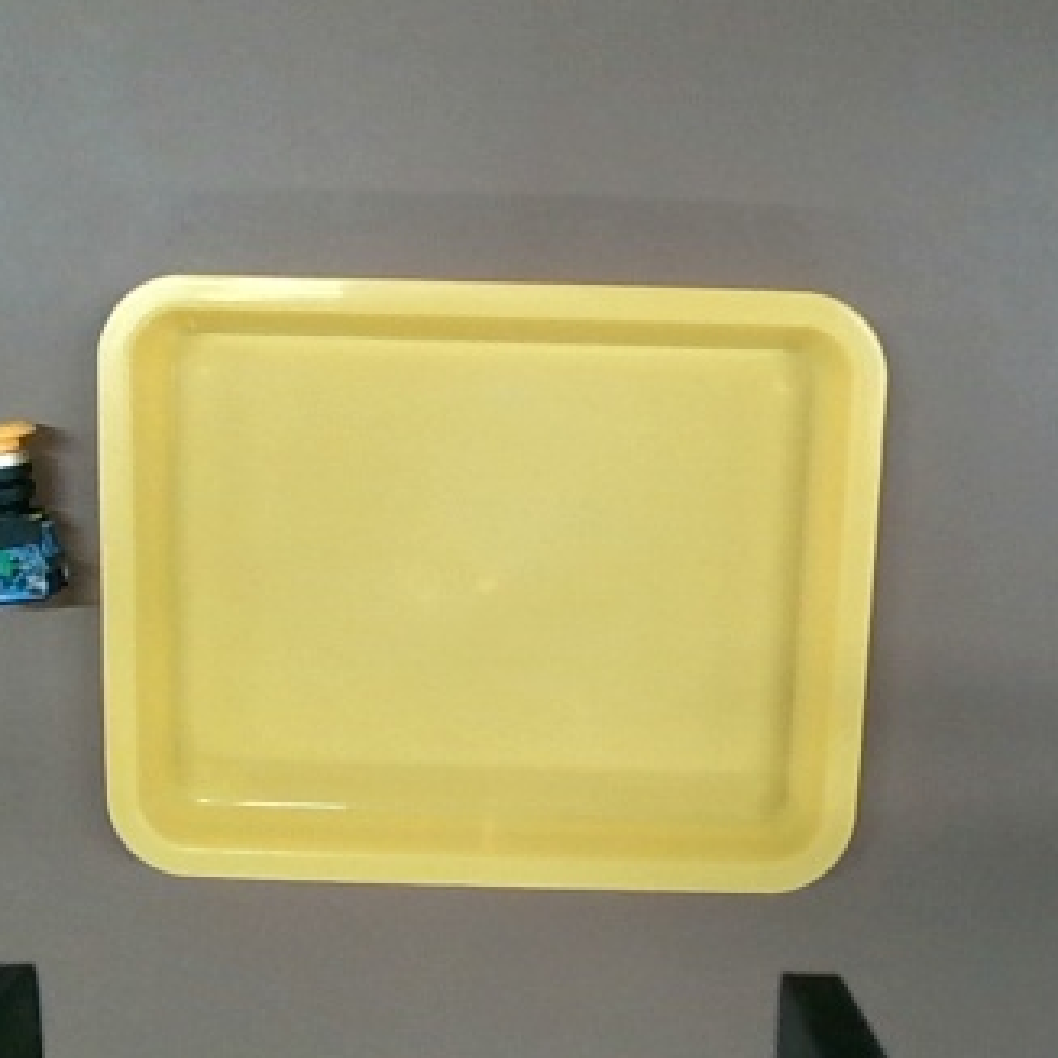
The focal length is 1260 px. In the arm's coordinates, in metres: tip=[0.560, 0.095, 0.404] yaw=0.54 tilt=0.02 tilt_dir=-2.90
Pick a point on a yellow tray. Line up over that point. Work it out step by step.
Yellow tray: pixel (486, 574)
Spot straight below the gripper: (493, 582)
Gap right in the image: about -0.004 m
Gap up in the image: about 0.003 m
Image right, in the arm's axes = (cos(yaw), sin(yaw)) = (cos(0.54), sin(0.54)) = (0.858, 0.514)
Image up, in the arm's axes = (-sin(yaw), cos(yaw)) = (-0.514, 0.858)
Move = gap right * image right + gap up * image up = -0.004 * (0.858, 0.514) + 0.003 * (-0.514, 0.858) = (-0.005, 0.001) m
Target = tip + move = (0.560, 0.095) + (-0.005, 0.001) = (0.555, 0.096) m
Length of the move = sqrt((-0.005)^2 + 0.001^2) = 0.005 m
Already lined up (within 0.02 m)? 0.005 < 0.02, so yes
